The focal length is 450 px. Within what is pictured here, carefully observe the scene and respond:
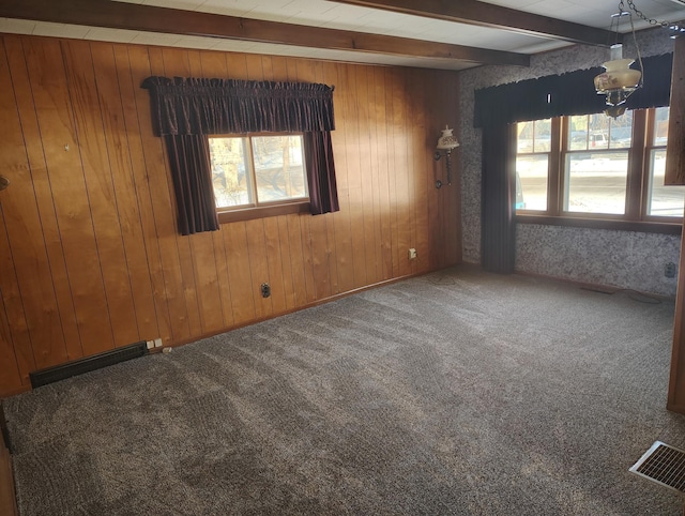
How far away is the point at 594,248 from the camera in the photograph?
462 centimetres

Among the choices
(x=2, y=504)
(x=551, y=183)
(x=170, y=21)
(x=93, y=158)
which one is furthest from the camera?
(x=551, y=183)

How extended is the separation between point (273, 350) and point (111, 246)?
1489 mm

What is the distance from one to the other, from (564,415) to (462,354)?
36.0 inches

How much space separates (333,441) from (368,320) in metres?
1.82

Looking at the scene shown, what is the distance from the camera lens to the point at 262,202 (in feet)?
13.8

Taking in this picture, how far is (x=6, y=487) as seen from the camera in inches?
79.7

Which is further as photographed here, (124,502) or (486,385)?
(486,385)

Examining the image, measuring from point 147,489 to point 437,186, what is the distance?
4.40 meters

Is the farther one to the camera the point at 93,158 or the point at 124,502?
the point at 93,158

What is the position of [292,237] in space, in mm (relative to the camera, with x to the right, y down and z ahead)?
(-488, -205, 4410)

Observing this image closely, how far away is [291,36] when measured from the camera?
3.24 meters

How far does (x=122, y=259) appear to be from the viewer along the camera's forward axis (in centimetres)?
352

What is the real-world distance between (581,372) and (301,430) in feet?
6.16

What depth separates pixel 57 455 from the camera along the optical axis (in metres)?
2.47

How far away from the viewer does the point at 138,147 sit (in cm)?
350

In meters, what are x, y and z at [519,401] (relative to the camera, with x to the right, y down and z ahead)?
(1.06, 0.86, 2.68)

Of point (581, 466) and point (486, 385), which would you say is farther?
point (486, 385)

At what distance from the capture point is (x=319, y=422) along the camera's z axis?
2.62 metres

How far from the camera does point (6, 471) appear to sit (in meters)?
2.19

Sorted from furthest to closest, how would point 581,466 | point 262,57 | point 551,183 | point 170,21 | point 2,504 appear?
point 551,183 → point 262,57 → point 170,21 → point 581,466 → point 2,504

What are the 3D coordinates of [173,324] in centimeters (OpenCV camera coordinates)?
(-143, 57, 383)

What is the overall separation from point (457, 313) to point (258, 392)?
2.05 m
